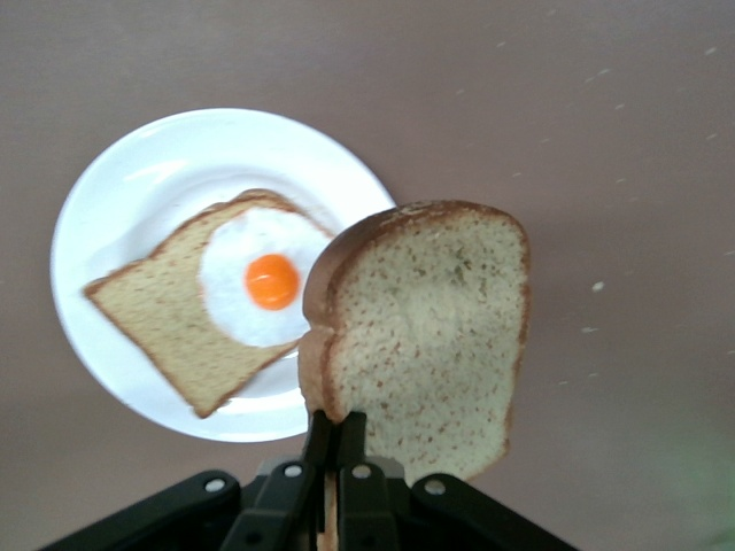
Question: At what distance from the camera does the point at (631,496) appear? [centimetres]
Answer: 41.3 cm

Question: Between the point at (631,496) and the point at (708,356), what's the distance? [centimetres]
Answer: 15.0 cm

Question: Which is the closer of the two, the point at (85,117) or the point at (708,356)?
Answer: the point at (85,117)

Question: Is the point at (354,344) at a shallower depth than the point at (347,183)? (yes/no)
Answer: yes

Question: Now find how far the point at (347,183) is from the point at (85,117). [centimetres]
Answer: 17.0 cm

